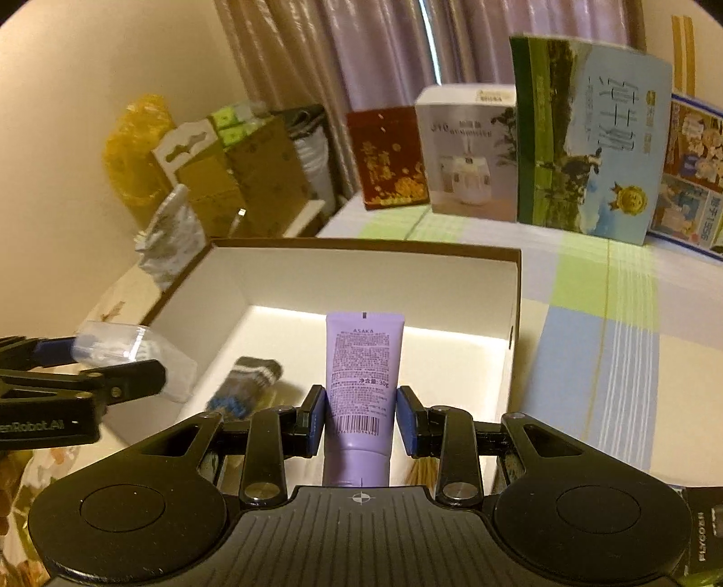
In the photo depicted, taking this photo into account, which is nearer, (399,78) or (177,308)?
(177,308)

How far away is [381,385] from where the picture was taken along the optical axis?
134 mm

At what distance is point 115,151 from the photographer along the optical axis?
96.5 cm

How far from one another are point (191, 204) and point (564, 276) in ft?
3.689

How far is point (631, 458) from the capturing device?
0.672ft

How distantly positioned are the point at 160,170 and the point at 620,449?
1461 millimetres

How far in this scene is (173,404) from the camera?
34.0 centimetres

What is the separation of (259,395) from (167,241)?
88.5 cm

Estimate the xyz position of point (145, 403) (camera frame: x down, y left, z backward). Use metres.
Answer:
(0.097, 0.229, -0.301)

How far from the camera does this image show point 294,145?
1.215 meters

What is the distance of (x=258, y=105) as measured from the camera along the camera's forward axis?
1107 millimetres

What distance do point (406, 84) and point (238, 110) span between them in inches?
26.57

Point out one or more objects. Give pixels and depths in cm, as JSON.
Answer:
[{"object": "checked tablecloth-covered table", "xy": [601, 343], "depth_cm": 28.8}, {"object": "rolled sock", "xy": [246, 384], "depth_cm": 29.4}]

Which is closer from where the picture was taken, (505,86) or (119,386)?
(119,386)

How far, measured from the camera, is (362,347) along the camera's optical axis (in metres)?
0.145

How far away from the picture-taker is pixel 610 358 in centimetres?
27.4

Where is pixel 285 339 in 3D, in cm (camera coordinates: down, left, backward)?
(3.1, 8.8, -39.5)

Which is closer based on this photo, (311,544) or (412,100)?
(311,544)
